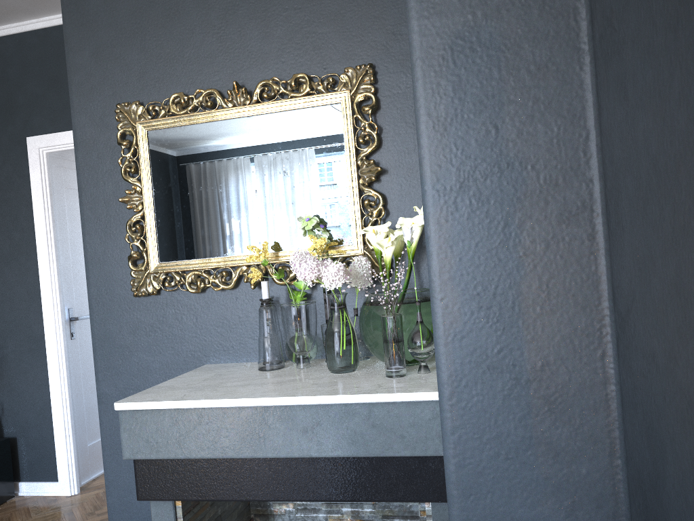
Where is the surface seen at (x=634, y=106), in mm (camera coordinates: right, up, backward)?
(365, 208, -763)

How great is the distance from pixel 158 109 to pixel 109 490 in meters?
1.56

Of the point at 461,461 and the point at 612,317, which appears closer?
the point at 612,317

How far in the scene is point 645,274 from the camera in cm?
78

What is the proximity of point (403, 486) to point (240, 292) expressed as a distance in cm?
103

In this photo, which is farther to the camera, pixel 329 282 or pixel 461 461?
pixel 329 282

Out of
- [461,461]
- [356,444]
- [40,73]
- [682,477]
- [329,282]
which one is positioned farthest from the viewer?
[40,73]

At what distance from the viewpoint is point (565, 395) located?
102 cm

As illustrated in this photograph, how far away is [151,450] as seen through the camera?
175 cm

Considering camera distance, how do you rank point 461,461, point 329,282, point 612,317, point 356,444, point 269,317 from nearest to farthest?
point 612,317
point 461,461
point 356,444
point 329,282
point 269,317

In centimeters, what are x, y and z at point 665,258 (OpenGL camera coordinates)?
(36, 1, -69)

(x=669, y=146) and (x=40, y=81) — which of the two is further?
(x=40, y=81)

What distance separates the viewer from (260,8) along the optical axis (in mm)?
2267

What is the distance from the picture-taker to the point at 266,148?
2.26 meters

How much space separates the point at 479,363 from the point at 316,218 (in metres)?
1.23

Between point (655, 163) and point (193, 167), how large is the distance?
1.91 meters

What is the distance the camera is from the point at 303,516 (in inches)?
88.6

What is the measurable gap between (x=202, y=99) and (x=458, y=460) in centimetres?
174

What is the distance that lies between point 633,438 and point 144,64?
219 cm

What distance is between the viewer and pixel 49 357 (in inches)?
150

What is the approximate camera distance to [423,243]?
7.09 feet

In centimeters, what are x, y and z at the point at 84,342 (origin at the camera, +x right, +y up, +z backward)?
(-181, -50, -414)

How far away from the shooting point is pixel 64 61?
375 cm
